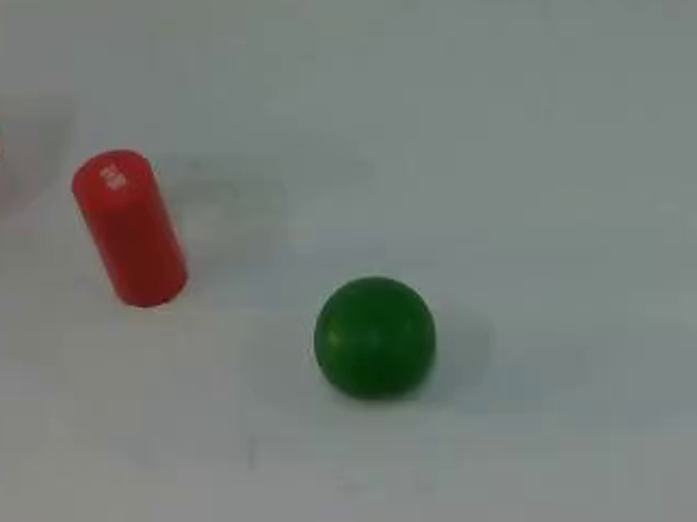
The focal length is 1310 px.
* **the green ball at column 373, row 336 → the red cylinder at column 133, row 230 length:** 10cm
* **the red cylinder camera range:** 48cm
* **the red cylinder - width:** 3cm
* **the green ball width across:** 4cm
